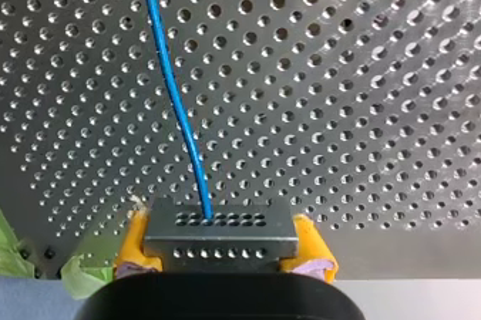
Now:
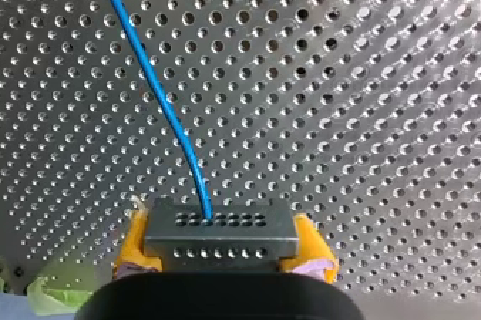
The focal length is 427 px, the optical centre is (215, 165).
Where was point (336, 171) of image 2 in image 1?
[427, 81]
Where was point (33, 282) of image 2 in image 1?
[67, 262]
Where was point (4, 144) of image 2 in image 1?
[15, 103]
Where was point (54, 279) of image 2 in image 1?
[90, 256]
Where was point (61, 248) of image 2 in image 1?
[95, 220]
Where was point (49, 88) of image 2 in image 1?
[60, 23]
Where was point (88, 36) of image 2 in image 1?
out of view
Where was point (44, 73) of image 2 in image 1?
[52, 2]
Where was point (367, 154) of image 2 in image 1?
[468, 53]
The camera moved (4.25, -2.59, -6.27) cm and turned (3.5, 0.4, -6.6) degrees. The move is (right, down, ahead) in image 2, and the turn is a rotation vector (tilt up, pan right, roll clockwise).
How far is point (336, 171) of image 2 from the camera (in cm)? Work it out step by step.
In image 1: (427, 81)
Lens distortion: small
Without the rotation = (427, 81) rotated by (-3.5, -0.4, 6.6) degrees = (428, 132)
Disparity in x = 428 − 336 = 92 px
Pixels from centre = 428 − 215 = 213 px
Depth = (focal length × move right − pixels from centre × move ahead) / disparity = (427 × 4.25 − 213 × (-6.27)) / 92 = (1814.75 − (-1335.51)) / 92 = 3150.26 / 92 = 34.2 cm
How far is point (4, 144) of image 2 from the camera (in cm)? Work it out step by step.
In image 1: (15, 103)
Lens distortion: small
Without the rotation = (15, 103) rotated by (-3.5, -0.4, 6.6) degrees = (20, 107)
Disparity in y = 107 − 144 = -37 px
Pixels from centre = 107 − 165 = -58 px
Depth = (focal length × move down − pixels from centre × move ahead) / disparity = (427 × (-2.59) − (-58) × (-6.27)) / (-37) = (-1105.93 − 363.66) / (-37) = -1469.59 / (-37) = 39.7 cm
